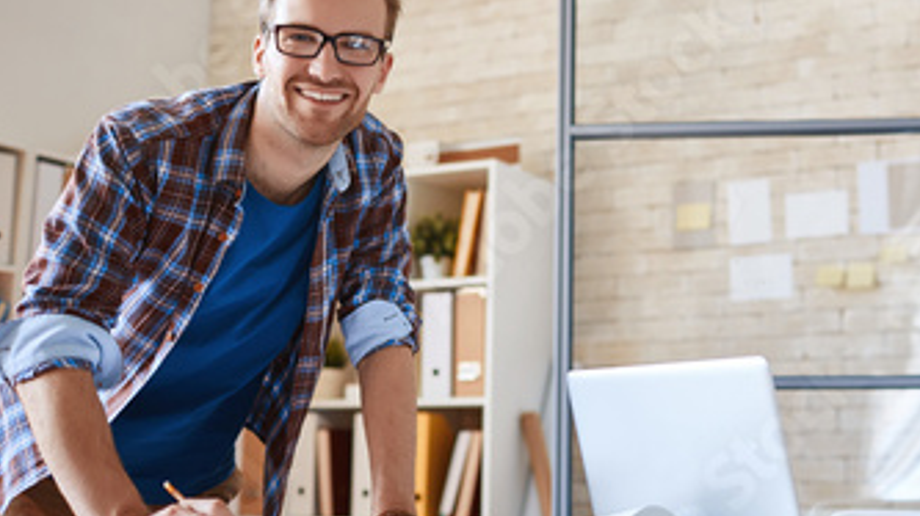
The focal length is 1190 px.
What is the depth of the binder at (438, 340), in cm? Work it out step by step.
Endpoints: (436, 291), (436, 400)
True size ≈ 34.9 cm
Size in the image = 400 - 291 = 109 px
Depth = focal length × true size / size in the image = 1190 × 34.9 / 109 = 381.0 cm
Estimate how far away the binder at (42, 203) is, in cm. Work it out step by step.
Endpoints: (53, 159), (29, 257)
True size ≈ 33.4 cm
Size in the image = √((53 - 29)² + (257 - 159)²) = 101 px
Depth = focal length × true size / size in the image = 1190 × 33.4 / 101 = 393.5 cm
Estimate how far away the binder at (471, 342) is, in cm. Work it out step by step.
Endpoints: (470, 288), (468, 397)
True size ≈ 34.5 cm
Size in the image = √((470 - 468)² + (397 - 288)²) = 109 px
Depth = focal length × true size / size in the image = 1190 × 34.5 / 109 = 376.7 cm
